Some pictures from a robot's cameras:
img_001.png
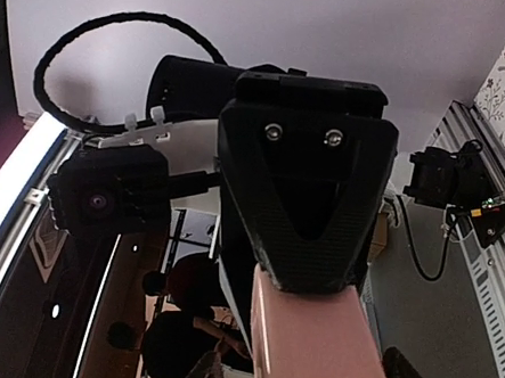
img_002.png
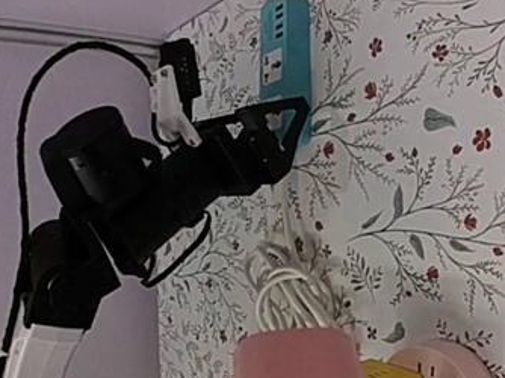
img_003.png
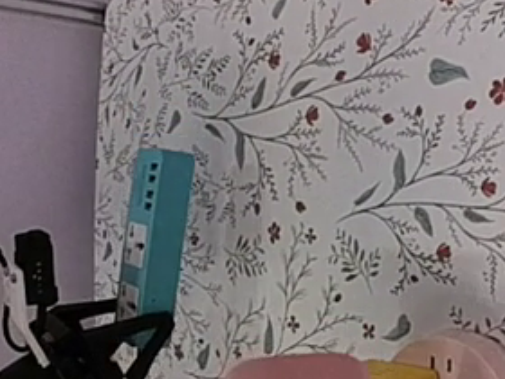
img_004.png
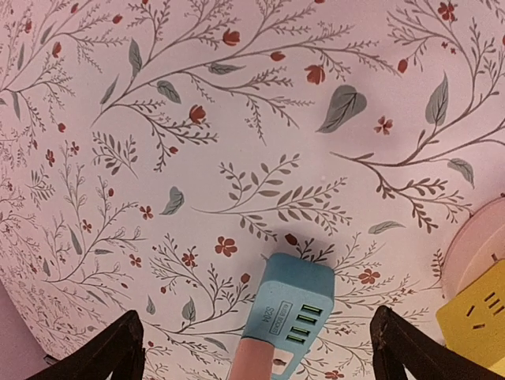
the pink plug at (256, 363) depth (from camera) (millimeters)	150
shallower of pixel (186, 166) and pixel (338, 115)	pixel (338, 115)
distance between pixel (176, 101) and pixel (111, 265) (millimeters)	172
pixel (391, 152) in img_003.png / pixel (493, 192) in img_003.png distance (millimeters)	87
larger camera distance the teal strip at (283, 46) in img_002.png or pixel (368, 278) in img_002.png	teal strip at (283, 46) in img_002.png
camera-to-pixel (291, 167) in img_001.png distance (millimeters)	140
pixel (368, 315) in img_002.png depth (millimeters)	434
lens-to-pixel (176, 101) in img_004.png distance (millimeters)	167
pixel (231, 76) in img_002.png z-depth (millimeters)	656
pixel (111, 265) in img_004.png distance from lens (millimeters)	232
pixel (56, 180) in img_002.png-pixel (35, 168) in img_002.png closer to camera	pixel (56, 180) in img_002.png
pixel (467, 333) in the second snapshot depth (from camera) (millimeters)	344
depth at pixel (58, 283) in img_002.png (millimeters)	370
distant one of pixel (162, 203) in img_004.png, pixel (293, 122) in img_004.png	pixel (162, 203) in img_004.png
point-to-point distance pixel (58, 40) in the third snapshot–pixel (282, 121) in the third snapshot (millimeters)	486
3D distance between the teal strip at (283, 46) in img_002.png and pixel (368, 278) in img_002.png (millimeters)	243
